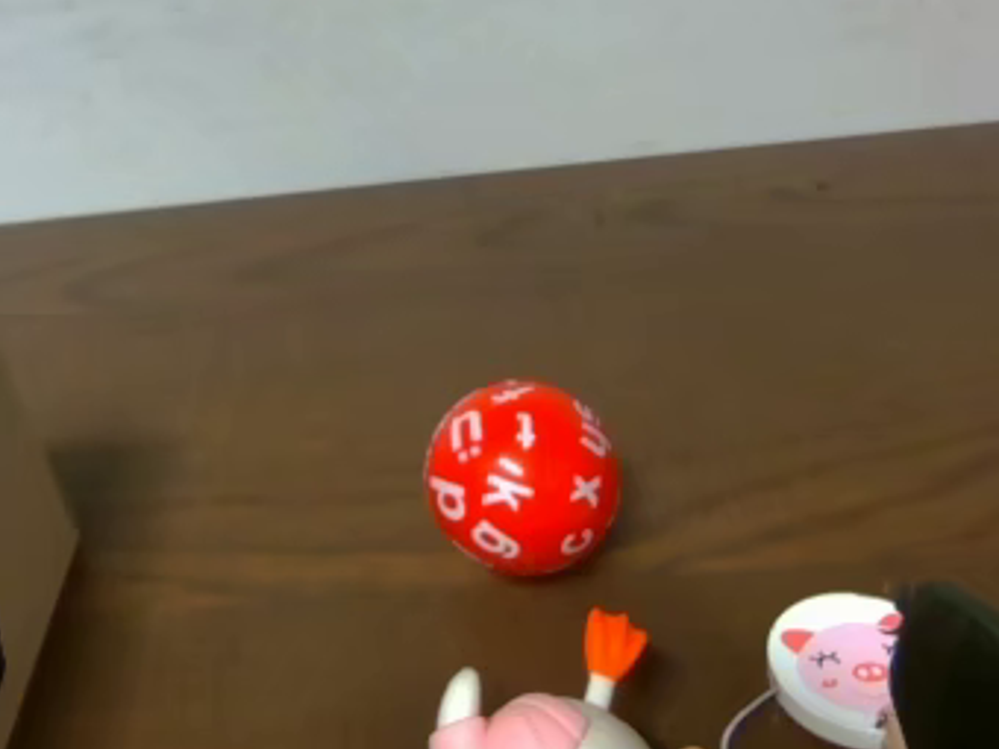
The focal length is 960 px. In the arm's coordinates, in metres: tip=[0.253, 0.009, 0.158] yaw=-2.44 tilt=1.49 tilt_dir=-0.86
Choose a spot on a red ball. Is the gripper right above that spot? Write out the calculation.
Red ball: at (521, 465)
Where the gripper would land: below the image
Error right in the image ≈ 0.007 m
Error up in the image ≈ 0.157 m
Image right, in the arm's axes = (cos(yaw), sin(yaw)) = (cos(-2.44), sin(-2.44)) = (-0.764, -0.645)
Image up, in the arm's axes = (-sin(yaw), cos(yaw)) = (0.645, -0.764)
Move = error right × image right + error up × image up = 0.007 × (-0.764, -0.645) + 0.157 × (0.645, -0.764) = (0.096, -0.124) m
New position = tip + move = (0.253, 0.009) + (0.096, -0.124) = (0.349, -0.115) m
Distance to move = √(0.096² + (-0.124)²) = 0.157 m
Lined up (within 0.02 m)? 0.157 ≥ 0.02, so no
